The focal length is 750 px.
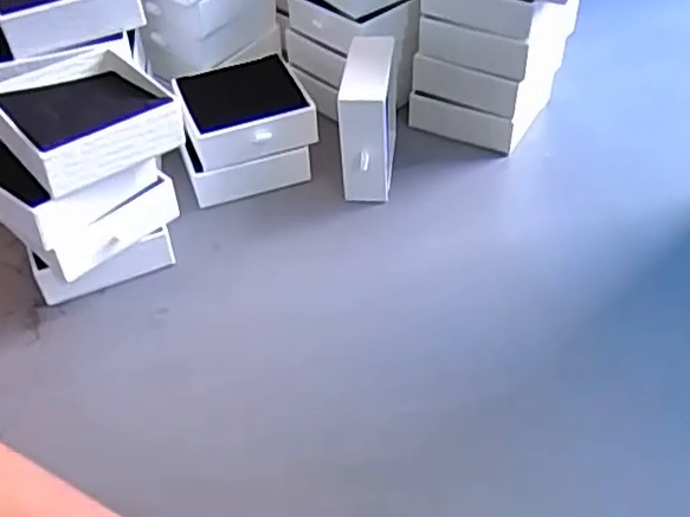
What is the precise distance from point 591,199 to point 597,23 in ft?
0.861

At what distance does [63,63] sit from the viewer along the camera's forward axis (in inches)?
18.82

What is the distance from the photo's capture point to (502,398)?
42.7 centimetres

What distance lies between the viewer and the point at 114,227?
0.462m

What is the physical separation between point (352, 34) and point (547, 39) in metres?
0.144

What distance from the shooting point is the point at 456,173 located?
23.25 inches

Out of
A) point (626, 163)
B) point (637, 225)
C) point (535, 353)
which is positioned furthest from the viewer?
point (626, 163)

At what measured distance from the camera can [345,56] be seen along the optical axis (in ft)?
1.905

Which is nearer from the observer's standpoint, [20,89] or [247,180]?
[20,89]

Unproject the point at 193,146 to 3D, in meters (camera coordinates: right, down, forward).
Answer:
(-0.107, -0.079, 0.523)

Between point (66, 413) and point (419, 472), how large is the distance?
204 mm

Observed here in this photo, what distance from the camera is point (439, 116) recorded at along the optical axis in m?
0.605

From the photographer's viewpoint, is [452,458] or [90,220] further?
[90,220]

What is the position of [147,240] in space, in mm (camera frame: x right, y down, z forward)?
(-131, -12, 493)

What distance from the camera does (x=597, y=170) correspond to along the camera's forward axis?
574 millimetres

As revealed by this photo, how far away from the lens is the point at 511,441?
40.7 cm

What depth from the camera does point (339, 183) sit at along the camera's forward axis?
575 millimetres

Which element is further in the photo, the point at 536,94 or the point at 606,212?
the point at 536,94

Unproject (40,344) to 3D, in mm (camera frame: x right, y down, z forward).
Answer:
(-194, 55, 471)

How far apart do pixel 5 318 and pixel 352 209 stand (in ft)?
0.822

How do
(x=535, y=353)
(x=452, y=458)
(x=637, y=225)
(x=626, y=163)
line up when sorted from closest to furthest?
(x=452, y=458)
(x=535, y=353)
(x=637, y=225)
(x=626, y=163)

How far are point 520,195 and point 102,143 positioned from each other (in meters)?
0.294

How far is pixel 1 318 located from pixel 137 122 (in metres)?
0.168
